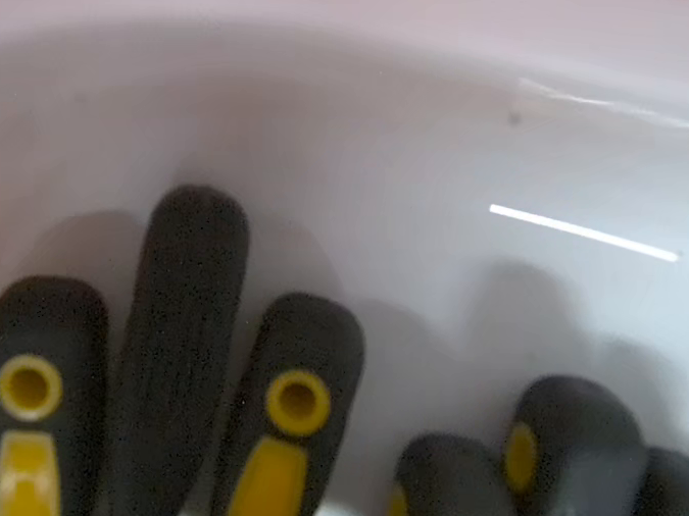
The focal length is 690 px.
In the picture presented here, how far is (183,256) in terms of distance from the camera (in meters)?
0.089

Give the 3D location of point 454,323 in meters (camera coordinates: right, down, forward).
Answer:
(0.016, 0.009, 0.108)

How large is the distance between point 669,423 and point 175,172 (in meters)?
0.084

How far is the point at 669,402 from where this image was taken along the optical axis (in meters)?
0.114

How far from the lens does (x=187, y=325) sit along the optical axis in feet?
0.293

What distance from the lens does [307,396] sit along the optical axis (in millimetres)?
97

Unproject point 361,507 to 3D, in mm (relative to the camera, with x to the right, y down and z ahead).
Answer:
(2, 36, 113)

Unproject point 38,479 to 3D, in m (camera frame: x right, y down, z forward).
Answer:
(-0.041, 0.027, 0.090)

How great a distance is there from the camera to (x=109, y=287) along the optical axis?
10.0 centimetres

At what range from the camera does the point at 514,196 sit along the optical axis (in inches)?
4.11

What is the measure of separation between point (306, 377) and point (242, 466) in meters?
0.015

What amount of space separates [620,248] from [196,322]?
0.063 metres

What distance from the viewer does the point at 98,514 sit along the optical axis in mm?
96

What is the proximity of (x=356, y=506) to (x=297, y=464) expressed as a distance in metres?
0.021

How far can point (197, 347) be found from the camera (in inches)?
3.56

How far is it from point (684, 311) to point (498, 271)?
0.028 meters

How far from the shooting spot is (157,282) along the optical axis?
8.9 centimetres
